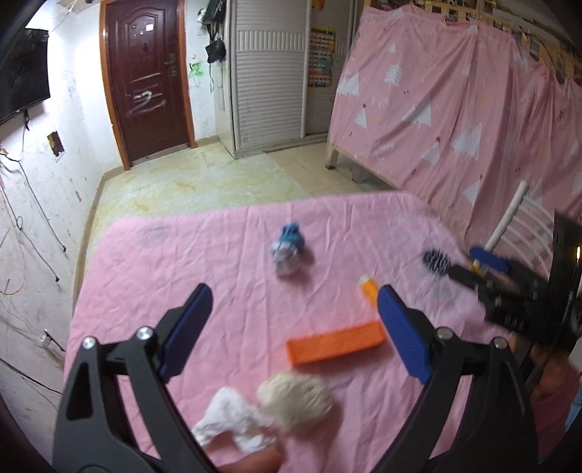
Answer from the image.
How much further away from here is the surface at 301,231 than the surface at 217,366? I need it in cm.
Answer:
~13.3 cm
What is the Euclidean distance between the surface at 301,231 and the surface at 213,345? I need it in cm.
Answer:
~18.3 cm
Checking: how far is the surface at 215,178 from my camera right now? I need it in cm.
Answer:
~178.7 cm
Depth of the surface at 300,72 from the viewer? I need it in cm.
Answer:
~174.7 cm
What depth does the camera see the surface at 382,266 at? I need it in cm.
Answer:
~27.0 cm
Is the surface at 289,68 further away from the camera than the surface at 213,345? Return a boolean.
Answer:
true
